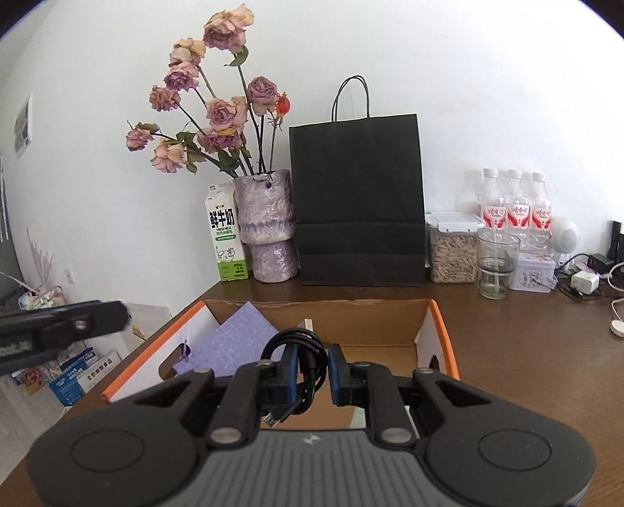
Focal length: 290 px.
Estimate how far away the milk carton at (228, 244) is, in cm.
70.1
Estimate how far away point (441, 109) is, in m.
0.497
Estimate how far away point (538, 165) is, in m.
0.467
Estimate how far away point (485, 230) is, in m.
0.471
